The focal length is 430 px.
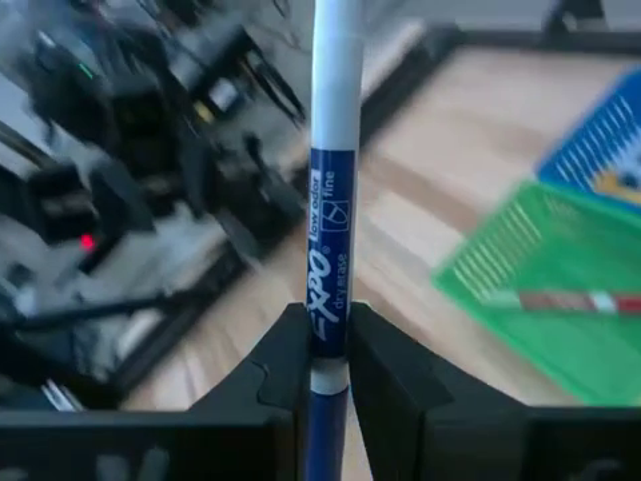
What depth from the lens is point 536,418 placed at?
3.7 cm

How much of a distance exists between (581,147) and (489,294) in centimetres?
13.5

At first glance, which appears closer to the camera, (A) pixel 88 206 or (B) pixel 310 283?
(B) pixel 310 283

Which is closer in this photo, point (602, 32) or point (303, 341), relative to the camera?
point (303, 341)

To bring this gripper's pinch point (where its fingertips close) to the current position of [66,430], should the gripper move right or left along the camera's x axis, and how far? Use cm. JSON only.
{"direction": "left", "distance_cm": 2.3}

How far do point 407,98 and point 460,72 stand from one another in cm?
7.3

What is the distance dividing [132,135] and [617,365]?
1.261ft

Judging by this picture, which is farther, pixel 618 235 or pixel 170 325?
pixel 170 325

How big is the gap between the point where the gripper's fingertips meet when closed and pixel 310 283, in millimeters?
18

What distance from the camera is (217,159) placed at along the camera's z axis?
14.25 inches

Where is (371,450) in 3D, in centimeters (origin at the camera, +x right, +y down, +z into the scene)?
(1.0, 4.0, 8.4)

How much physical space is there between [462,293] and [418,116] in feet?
1.00

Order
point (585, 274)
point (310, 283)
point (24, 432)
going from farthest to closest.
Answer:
point (585, 274) → point (310, 283) → point (24, 432)

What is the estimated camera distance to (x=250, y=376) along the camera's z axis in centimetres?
6.7

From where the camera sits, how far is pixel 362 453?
361 mm

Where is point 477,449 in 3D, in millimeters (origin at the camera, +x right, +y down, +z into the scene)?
(16, 22, 47)

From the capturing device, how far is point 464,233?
1.413 ft

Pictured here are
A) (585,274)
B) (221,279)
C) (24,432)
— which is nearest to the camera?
(24,432)

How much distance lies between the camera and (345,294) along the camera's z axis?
9.6 cm

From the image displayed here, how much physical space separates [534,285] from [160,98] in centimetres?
33.3

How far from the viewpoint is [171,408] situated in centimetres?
54.9

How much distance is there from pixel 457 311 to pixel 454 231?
0.293ft

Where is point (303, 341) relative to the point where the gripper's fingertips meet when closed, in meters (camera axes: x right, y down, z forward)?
(-0.005, 0.000, -0.027)

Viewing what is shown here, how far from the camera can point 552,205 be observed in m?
0.34

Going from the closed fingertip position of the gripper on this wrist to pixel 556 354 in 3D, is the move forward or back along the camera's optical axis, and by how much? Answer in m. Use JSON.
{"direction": "forward", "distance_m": 0.210}

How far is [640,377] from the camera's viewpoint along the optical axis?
28.4 centimetres

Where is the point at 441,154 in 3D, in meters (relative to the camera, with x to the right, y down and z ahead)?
(0.139, -0.100, 0.515)
